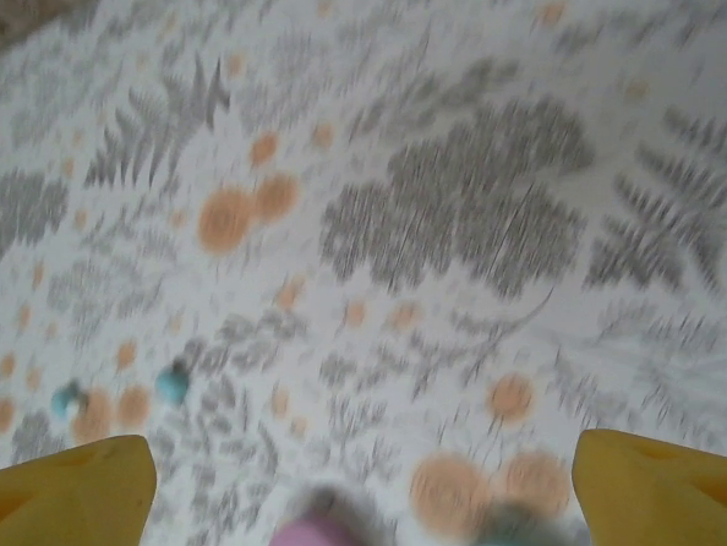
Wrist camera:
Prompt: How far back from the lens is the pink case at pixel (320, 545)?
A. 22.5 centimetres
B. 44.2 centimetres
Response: A

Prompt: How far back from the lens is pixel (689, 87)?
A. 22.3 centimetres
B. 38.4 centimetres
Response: A

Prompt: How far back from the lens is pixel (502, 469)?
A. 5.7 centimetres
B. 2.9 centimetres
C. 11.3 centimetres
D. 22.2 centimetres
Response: D

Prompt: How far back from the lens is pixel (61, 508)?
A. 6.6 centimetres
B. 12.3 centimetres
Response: A

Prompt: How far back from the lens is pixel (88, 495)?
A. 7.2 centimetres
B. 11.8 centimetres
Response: A

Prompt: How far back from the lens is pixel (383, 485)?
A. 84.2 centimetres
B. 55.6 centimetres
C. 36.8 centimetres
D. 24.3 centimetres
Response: D

